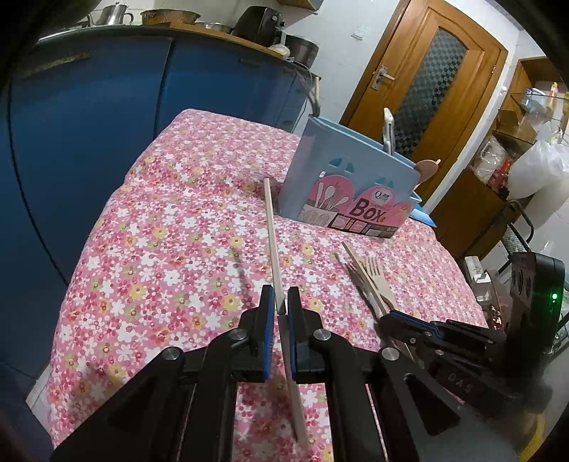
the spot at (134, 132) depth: 39.4 cm
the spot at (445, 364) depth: 9.6 cm
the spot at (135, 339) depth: 10.3 cm
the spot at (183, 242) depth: 17.1 cm
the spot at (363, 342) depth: 16.2 cm
